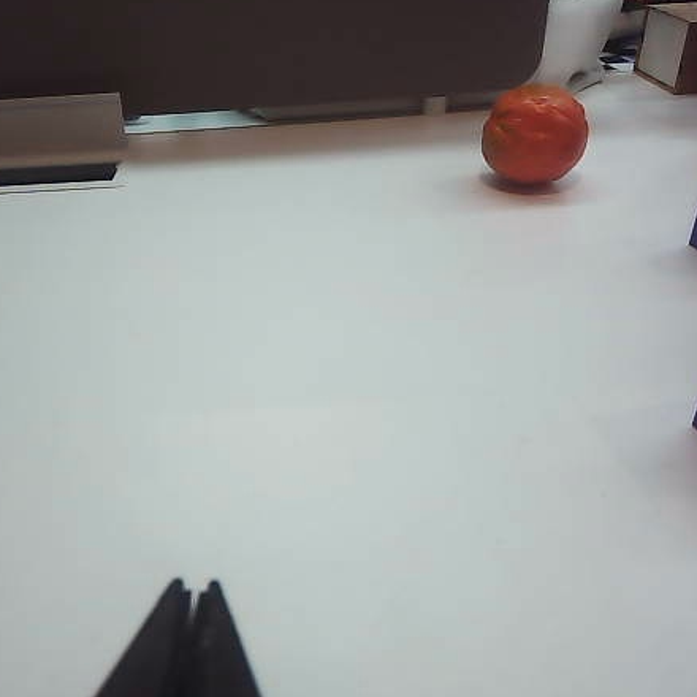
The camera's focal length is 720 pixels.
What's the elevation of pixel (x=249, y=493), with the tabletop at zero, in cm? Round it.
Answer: Roughly 0 cm
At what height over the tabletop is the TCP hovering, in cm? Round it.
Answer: Roughly 14 cm
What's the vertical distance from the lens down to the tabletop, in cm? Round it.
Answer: Roughly 22 cm
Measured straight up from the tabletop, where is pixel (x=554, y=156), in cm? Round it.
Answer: Roughly 3 cm
